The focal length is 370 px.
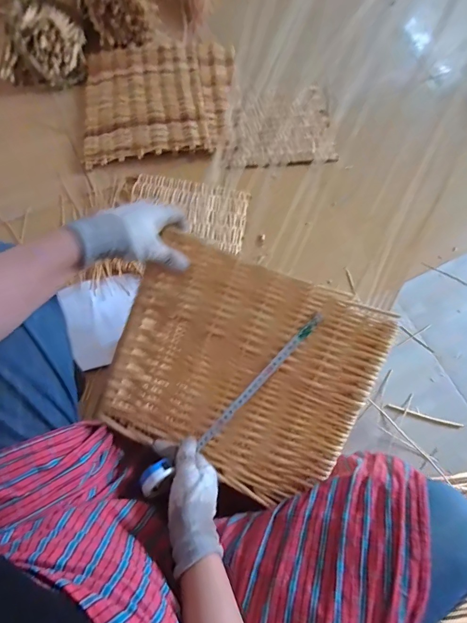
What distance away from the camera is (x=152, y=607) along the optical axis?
1.098 feet

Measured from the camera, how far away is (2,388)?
0.41m

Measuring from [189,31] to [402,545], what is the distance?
1.57 m

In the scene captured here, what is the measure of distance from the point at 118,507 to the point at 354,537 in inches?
10.82

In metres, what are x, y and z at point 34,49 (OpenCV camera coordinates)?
(-0.566, -0.743, 1.050)

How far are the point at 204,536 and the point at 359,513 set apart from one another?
0.584ft

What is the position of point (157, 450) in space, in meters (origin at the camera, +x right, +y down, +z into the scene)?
(-0.105, 0.194, 0.513)

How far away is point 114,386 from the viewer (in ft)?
1.77

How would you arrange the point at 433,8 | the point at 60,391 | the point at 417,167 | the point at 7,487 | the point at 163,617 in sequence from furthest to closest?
1. the point at 433,8
2. the point at 417,167
3. the point at 60,391
4. the point at 7,487
5. the point at 163,617

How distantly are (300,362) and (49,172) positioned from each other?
91.2cm

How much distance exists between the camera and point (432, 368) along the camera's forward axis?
2.953 ft

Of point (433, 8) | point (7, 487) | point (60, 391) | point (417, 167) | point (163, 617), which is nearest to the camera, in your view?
point (163, 617)

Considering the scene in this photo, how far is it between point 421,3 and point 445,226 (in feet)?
2.78

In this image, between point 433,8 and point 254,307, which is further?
point 433,8

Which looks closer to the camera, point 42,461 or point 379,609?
point 379,609

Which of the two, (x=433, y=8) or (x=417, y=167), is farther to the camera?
(x=433, y=8)

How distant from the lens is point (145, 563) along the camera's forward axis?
38.7 centimetres

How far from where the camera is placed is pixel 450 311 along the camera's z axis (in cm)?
95.0

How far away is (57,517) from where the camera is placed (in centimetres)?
40.6

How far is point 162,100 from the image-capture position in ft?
3.63

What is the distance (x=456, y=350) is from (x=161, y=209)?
812mm

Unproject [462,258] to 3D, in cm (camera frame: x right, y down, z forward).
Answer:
(61.9, -14.2, 100.1)

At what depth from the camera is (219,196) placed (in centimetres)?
102.2
